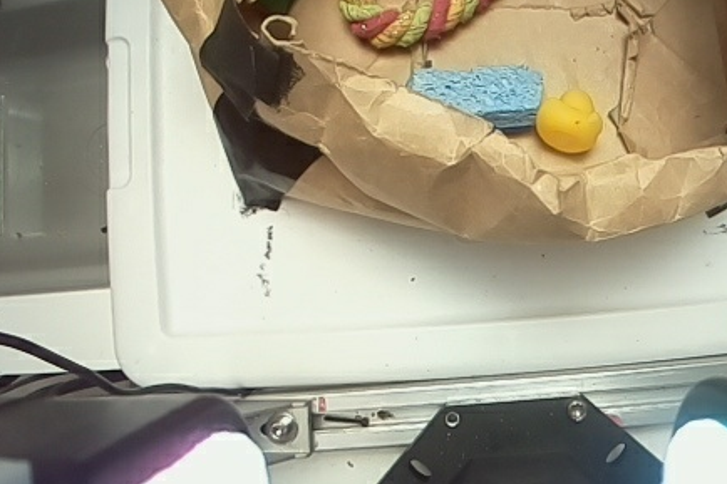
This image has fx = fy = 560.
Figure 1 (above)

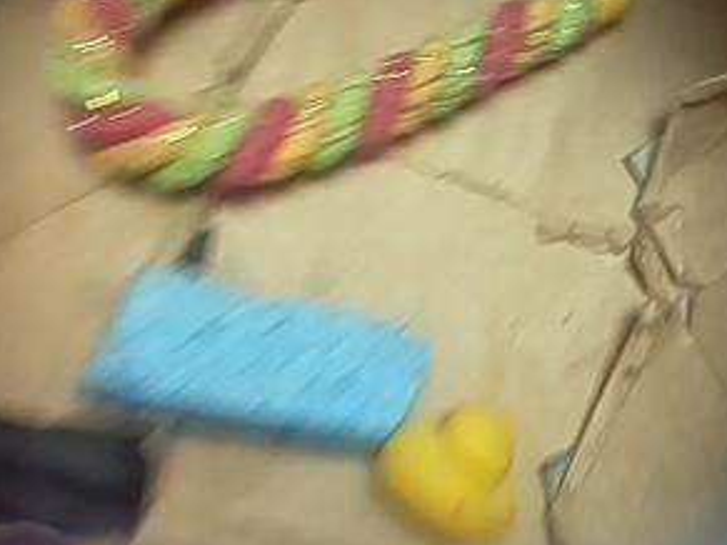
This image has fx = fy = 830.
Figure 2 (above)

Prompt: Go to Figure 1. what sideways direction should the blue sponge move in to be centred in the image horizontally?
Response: Left.

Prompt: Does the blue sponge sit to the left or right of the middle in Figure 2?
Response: Left.

